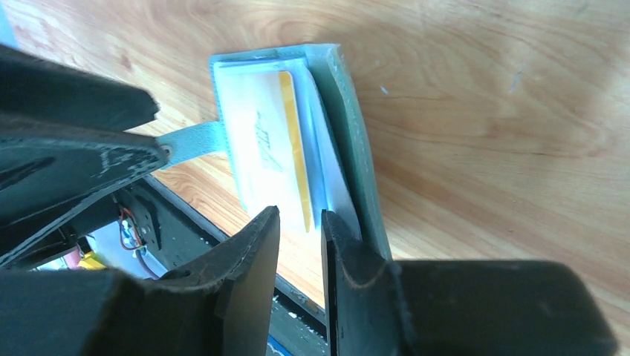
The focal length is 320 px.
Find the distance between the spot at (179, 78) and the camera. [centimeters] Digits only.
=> 22.3
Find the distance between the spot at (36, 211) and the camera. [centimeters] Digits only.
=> 11.5
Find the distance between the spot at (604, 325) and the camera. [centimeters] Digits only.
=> 3.1
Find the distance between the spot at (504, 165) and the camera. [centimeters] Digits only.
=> 11.2
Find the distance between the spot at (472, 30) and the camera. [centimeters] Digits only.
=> 10.2
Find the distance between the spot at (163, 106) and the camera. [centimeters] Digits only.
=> 25.4
